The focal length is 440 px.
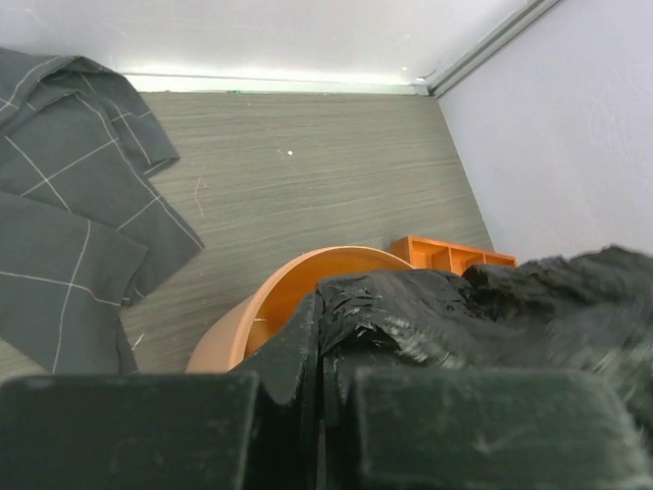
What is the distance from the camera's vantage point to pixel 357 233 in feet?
2.347

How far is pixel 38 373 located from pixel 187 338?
6.08 inches

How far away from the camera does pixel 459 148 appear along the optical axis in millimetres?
930

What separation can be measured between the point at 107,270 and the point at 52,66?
23.5cm

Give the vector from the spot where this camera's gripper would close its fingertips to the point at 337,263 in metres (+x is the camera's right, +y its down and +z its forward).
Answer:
(0.012, -0.002, 0.250)

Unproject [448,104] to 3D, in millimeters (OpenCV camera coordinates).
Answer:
(261, -300, 942)

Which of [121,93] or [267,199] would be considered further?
[267,199]

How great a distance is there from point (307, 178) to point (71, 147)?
32.7 centimetres

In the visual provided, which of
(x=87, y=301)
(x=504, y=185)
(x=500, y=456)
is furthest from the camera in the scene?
(x=504, y=185)

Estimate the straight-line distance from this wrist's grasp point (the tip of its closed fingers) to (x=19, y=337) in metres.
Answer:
0.437

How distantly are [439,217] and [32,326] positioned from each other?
650 millimetres

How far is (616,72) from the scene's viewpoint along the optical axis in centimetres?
68.2

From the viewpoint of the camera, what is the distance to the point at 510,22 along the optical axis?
2.564 feet

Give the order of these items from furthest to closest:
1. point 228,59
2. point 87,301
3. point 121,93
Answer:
point 228,59 → point 121,93 → point 87,301

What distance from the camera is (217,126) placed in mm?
646

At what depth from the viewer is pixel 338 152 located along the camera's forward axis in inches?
29.41

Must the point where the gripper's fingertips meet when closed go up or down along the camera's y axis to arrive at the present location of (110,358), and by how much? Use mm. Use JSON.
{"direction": "down", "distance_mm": 103}

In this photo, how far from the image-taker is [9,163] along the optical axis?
46.6 cm

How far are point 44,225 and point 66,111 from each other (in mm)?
139

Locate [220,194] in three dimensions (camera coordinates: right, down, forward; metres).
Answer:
(-0.147, -0.070, 0.616)

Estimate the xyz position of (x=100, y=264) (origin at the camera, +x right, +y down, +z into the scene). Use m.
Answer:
(-0.251, 0.022, 0.488)

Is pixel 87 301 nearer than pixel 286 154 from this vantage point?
Yes

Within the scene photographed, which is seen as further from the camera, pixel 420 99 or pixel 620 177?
pixel 420 99

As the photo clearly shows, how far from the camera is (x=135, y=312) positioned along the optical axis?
51.5 cm

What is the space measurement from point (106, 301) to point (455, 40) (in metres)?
0.720

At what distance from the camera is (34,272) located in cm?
45.3

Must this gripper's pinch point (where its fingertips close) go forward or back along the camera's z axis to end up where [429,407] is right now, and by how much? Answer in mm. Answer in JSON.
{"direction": "back", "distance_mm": 117}
